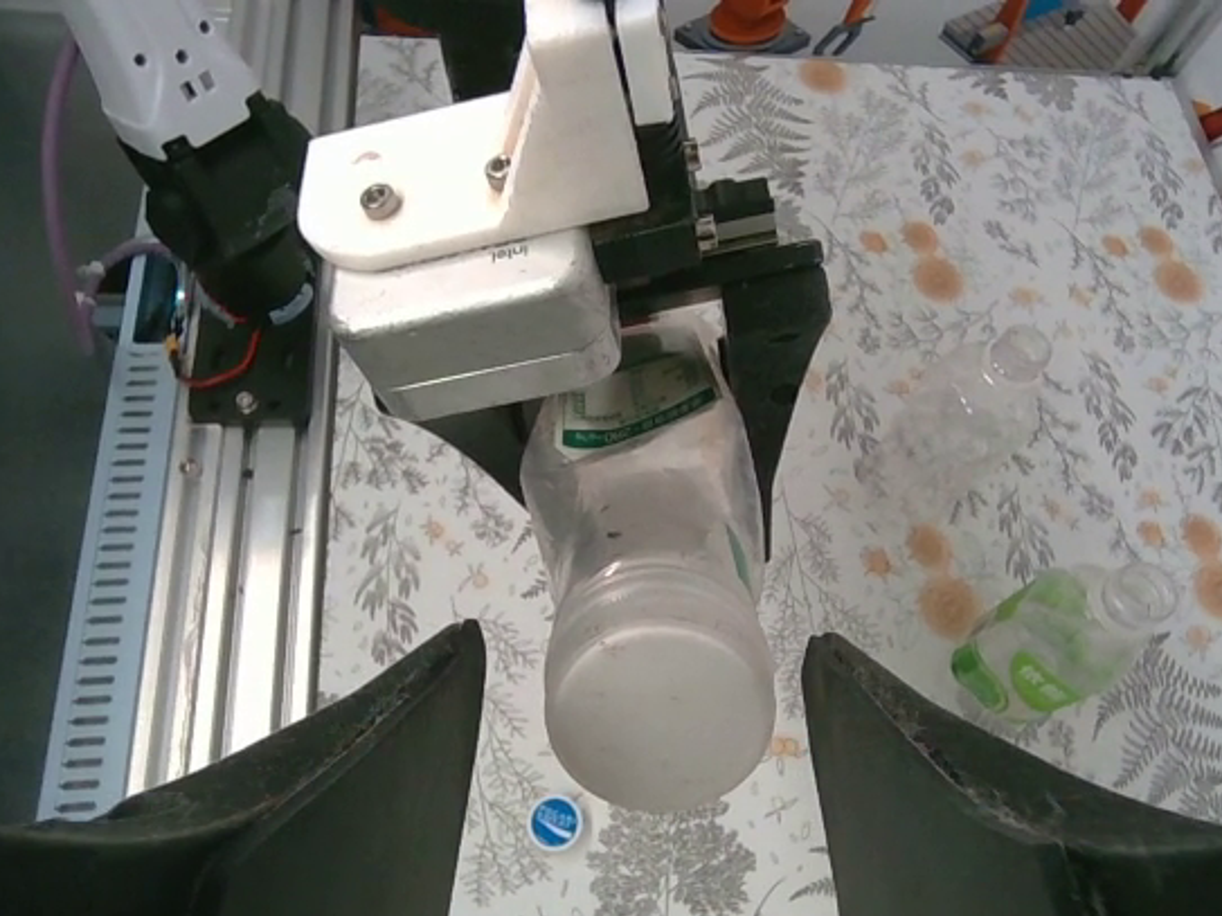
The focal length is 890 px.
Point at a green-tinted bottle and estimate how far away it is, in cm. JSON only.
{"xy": [1047, 642], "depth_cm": 43.4}
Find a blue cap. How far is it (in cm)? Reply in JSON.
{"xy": [561, 827], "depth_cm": 46.2}
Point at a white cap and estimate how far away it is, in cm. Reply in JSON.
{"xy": [653, 716], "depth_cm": 14.6}
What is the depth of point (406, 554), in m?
0.525
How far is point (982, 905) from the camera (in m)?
0.070
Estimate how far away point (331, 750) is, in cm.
9.1
